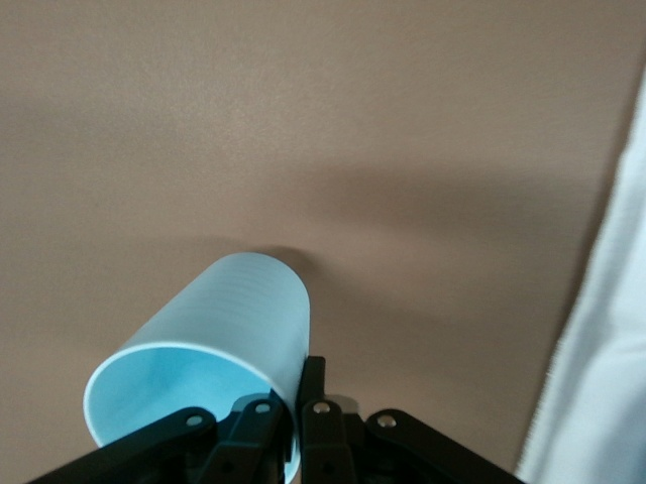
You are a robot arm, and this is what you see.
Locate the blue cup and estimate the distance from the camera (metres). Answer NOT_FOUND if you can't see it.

x=232, y=303, 0.139 metres

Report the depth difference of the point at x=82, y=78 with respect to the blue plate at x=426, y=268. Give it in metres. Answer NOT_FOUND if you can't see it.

NOT_FOUND

